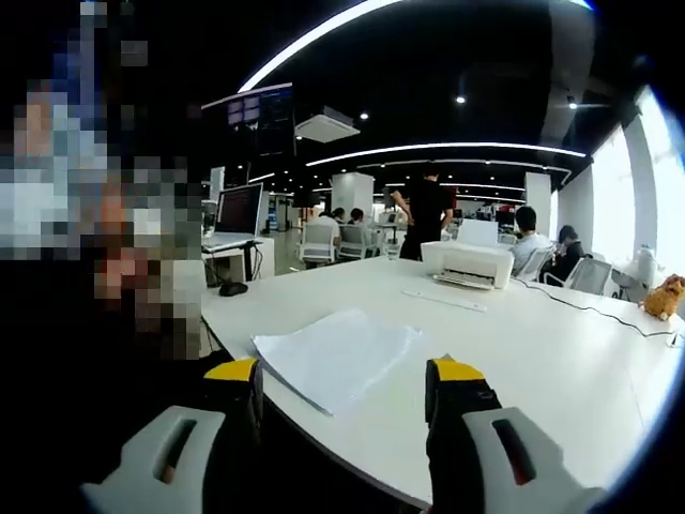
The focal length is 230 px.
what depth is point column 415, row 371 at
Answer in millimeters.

Approx. 334 millimetres

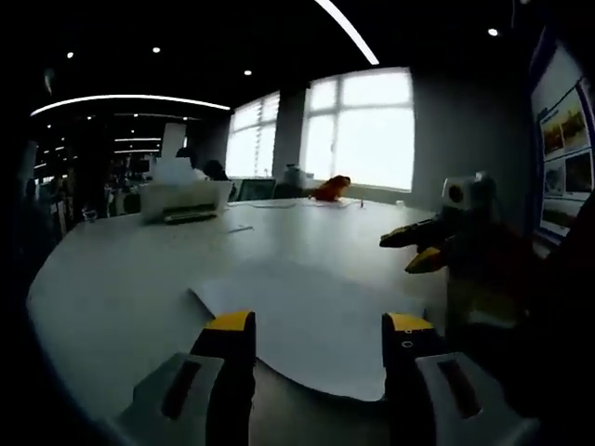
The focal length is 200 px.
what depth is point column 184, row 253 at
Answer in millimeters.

Approx. 358 millimetres

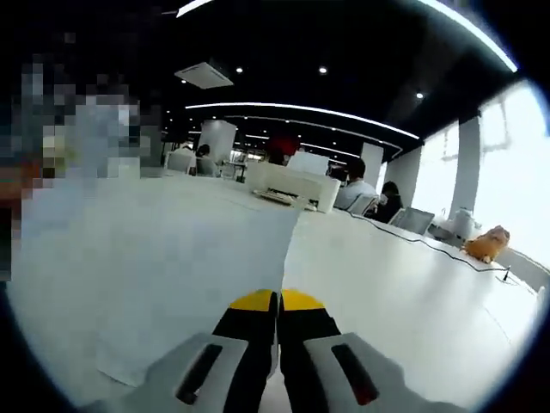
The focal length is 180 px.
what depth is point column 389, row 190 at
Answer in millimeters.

Approx. 2173 millimetres

